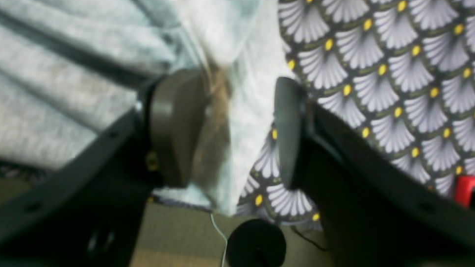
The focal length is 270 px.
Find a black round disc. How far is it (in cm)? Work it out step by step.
Pixel: (257, 237)
Endpoints: (227, 249), (286, 249)
Apparent size = 286 - 227 = 59 px
Physical size: about 19.6 cm
Depth = focal length * physical size / apparent size = 270 * 19.6 / 59 = 89.7 cm
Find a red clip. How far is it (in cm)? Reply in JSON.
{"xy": [470, 182], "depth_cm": 18.1}
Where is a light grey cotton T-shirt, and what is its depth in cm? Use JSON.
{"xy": [147, 7], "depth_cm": 11.8}
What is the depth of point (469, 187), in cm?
18.1
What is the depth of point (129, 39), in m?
0.121
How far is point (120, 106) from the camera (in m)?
0.120
